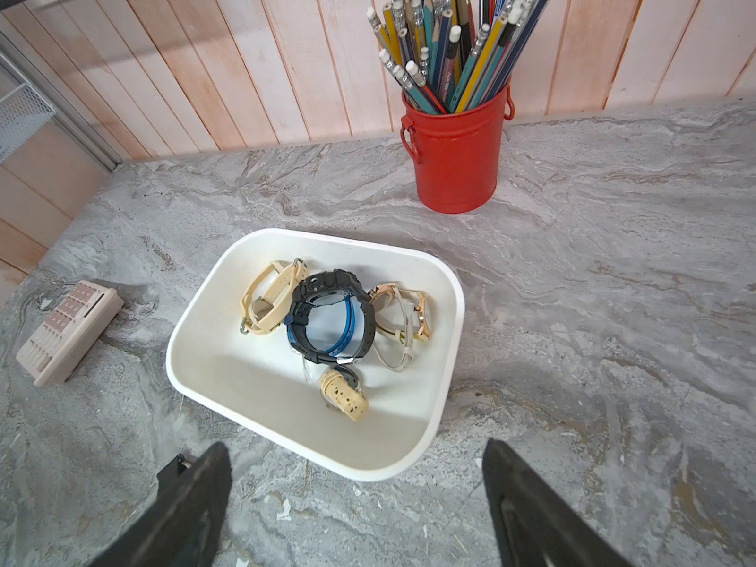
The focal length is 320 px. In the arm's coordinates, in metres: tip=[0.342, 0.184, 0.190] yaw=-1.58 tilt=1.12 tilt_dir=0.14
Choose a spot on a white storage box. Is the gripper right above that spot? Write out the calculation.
White storage box: at (200, 314)
Going straight down, the gripper lands at: (429, 502)
Gap right in the image: about -0.201 m
Gap up in the image: about 0.142 m
Image right, in the arm's axes = (cos(yaw), sin(yaw)) = (cos(-1.58), sin(-1.58)) = (-0.009, -1.000)
Image up, in the arm's axes = (-sin(yaw), cos(yaw)) = (1.000, -0.009)
Move = gap right * image right + gap up * image up = -0.201 * (-0.009, -1.000) + 0.142 * (1.000, -0.009) = (0.144, 0.200) m
Target = tip + move = (0.342, 0.184) + (0.144, 0.200) = (0.486, 0.384) m
Length of the move = sqrt(0.144^2 + 0.200^2) = 0.246 m
Lined up (within 0.02 m)? 0.246 >= 0.02, so no
